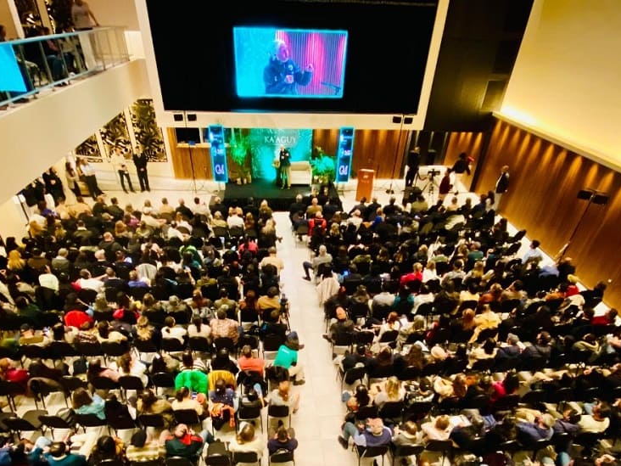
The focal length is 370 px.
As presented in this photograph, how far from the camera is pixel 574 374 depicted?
701 cm

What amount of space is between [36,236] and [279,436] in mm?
7758

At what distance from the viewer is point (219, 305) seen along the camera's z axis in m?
6.89

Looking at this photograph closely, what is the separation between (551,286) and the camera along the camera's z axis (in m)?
8.47

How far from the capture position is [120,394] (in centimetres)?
612

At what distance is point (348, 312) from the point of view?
7330 mm

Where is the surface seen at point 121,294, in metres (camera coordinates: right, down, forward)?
(-3.31, 1.08, 6.57)

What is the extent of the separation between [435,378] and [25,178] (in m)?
8.88

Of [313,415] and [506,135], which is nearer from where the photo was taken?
[313,415]

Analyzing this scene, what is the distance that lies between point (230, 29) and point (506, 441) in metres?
12.0

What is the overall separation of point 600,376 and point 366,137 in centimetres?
1050

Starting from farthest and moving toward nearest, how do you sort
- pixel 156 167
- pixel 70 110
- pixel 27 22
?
pixel 156 167 > pixel 27 22 > pixel 70 110

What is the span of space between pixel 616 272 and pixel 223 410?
375 inches

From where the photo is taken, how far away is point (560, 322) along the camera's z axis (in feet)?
24.2

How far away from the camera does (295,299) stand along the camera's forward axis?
8736 millimetres

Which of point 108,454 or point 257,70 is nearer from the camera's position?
point 108,454

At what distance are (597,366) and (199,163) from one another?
12950 mm

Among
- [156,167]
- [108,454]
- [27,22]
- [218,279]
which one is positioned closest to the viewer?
[108,454]

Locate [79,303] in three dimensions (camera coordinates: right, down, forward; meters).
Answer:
(-4.09, 1.24, 6.63)

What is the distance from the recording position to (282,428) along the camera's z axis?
4.72m

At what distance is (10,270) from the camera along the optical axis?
24.7 ft

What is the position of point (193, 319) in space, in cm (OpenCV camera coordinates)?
(-199, 147, 638)
